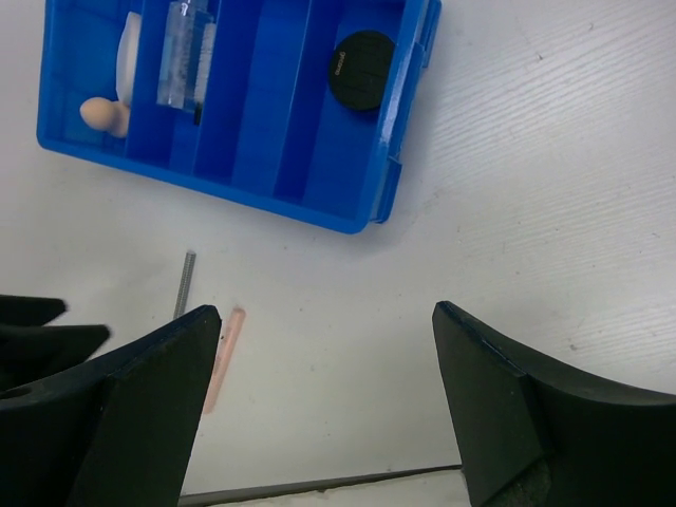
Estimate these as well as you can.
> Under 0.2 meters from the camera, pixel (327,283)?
nope
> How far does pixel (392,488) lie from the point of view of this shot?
~0.398 meters
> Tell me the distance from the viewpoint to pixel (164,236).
~0.461 meters
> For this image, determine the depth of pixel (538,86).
~0.321 meters
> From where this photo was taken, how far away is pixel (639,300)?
~0.311 meters
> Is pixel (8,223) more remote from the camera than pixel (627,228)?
yep
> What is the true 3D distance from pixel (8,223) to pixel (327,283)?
~0.461 meters
